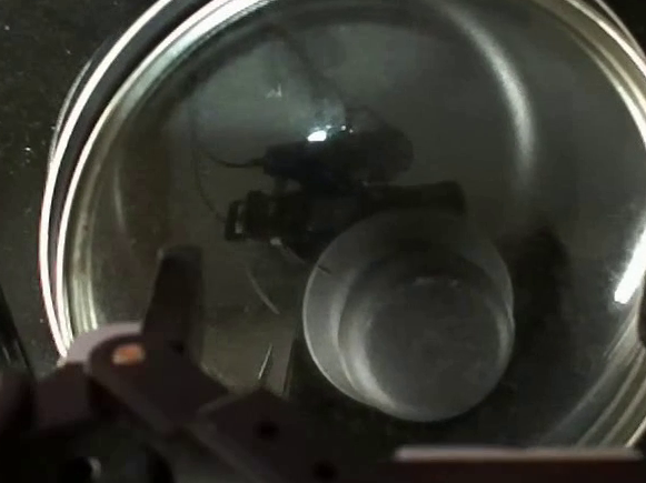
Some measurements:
greater camera distance (the round knob, the lid) = lid
true width of the round knob (metres) = 0.053
range the lid at x=583, y=76 to the round knob at x=423, y=331 (metres) = 0.113
